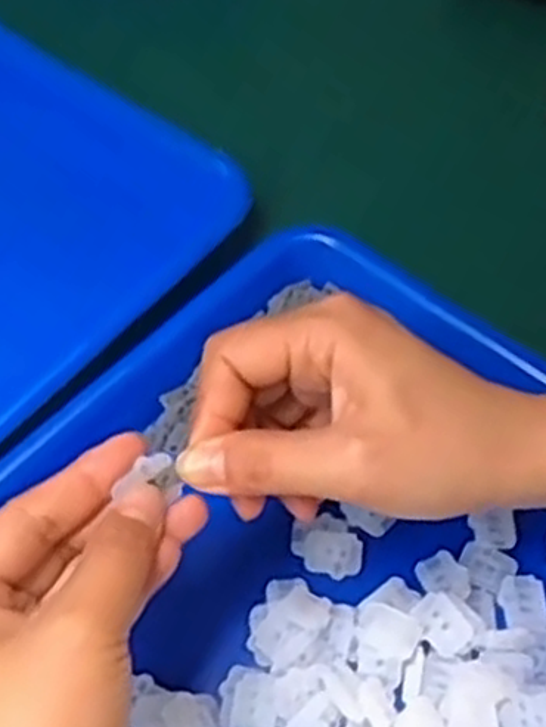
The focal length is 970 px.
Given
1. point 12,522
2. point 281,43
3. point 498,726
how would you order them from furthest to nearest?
point 281,43, point 498,726, point 12,522

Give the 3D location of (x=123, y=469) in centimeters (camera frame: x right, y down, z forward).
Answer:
(-4.5, 3.2, 29.4)

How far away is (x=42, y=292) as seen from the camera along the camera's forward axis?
1.457 ft

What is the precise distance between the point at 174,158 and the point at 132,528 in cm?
23.4

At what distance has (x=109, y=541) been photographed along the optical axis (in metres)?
0.273

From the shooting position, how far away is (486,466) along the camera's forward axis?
289mm

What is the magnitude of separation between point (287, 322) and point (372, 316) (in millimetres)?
26

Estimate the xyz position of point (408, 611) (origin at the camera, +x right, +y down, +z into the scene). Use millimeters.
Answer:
(48, 88, 345)

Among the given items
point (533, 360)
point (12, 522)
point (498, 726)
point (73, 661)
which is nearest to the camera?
point (73, 661)

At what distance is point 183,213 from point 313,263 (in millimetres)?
68

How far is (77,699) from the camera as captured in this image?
0.799 feet

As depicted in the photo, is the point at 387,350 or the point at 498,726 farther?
the point at 498,726

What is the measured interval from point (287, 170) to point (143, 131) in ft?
0.568

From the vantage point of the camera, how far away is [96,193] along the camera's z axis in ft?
1.528

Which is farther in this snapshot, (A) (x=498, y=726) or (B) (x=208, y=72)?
(B) (x=208, y=72)

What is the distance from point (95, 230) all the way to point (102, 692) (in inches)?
10.13

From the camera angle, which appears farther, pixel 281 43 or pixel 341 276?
pixel 281 43

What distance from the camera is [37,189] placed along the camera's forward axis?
47.2 centimetres

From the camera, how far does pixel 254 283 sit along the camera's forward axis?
43.1 cm

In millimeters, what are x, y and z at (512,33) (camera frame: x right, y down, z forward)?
(151, -208, 595)

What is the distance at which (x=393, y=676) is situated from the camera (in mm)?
339

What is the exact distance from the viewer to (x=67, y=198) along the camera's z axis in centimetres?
46.7

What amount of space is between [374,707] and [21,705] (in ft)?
0.435
